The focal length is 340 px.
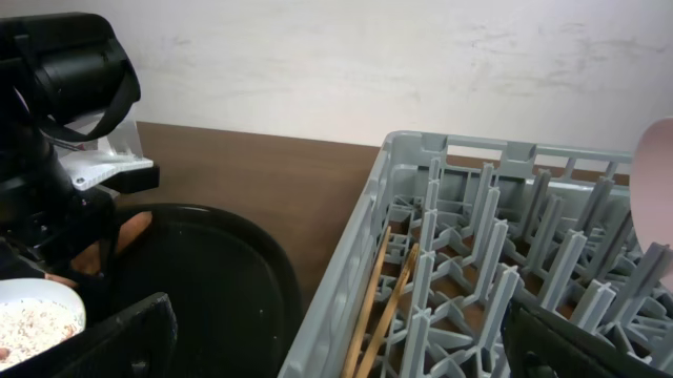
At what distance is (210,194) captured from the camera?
49.1 cm

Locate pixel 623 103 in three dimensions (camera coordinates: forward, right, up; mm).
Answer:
(503, 431, 126)

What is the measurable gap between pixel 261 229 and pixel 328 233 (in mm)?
82

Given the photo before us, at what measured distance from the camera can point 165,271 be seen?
34.9 cm

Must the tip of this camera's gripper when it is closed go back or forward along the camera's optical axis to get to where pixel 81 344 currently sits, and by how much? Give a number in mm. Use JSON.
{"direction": "back", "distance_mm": 30}

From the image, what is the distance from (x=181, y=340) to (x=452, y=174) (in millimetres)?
339

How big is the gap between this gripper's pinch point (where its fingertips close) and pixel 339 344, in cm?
13.9

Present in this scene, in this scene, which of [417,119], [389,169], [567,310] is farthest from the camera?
[417,119]

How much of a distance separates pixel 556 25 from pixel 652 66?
5.61 inches

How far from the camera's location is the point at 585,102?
1.692ft

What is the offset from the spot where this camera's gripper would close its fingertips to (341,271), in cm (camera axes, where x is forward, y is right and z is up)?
(11.4, 0.5, -1.6)

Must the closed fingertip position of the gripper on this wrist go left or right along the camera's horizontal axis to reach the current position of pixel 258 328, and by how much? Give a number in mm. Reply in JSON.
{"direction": "left", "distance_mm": 64}

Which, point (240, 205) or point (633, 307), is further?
point (240, 205)

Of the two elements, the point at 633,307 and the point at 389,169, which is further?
the point at 389,169

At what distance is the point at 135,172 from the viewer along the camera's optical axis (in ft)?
1.030

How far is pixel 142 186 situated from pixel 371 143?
41.6 centimetres

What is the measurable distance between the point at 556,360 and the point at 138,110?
0.874 metres

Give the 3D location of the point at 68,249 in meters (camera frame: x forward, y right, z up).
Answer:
(0.263, -0.206, -0.048)

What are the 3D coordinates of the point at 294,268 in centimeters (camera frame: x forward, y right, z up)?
(35.8, -4.0, -8.4)

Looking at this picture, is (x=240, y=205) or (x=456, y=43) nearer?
(x=240, y=205)

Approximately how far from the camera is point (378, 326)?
0.864 feet

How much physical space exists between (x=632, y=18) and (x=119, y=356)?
2.122 feet

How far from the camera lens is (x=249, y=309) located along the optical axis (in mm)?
307

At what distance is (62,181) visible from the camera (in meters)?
0.258

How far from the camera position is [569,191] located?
38.3cm

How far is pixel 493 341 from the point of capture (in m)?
0.251

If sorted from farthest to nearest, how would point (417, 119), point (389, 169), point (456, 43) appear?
1. point (417, 119)
2. point (456, 43)
3. point (389, 169)
